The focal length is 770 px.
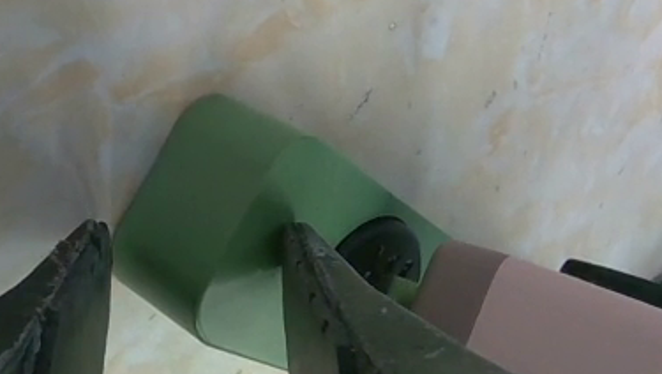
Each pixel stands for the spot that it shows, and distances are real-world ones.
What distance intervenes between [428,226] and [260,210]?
0.197ft

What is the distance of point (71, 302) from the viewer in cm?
9.9

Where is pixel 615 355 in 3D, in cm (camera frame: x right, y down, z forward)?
(4.4, 2.7, 13.3)

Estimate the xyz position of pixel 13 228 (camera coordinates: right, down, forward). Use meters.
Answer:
(-0.060, 0.008, 0.137)

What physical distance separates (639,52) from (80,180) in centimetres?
24.3

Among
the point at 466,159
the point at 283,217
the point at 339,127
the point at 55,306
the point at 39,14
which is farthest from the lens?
the point at 466,159

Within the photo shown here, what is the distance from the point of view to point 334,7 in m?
0.180

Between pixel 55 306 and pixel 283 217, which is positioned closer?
pixel 55 306

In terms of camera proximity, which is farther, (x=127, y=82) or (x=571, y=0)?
(x=571, y=0)

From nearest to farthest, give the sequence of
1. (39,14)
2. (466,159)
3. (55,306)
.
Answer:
(55,306) → (39,14) → (466,159)

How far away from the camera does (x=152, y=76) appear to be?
0.485 feet

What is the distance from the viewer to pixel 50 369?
81 mm

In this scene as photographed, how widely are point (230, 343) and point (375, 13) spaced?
0.089 meters

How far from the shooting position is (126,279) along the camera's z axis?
0.154 meters

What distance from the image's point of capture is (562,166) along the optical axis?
300 millimetres

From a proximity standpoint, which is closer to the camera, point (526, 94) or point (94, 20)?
point (94, 20)

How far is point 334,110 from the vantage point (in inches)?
7.59

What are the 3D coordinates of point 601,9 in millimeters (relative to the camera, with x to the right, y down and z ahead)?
(91, -62, 279)

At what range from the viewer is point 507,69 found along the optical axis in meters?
0.247

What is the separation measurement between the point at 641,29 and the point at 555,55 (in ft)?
0.204

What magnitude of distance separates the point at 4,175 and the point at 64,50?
25 mm

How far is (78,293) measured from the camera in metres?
0.104
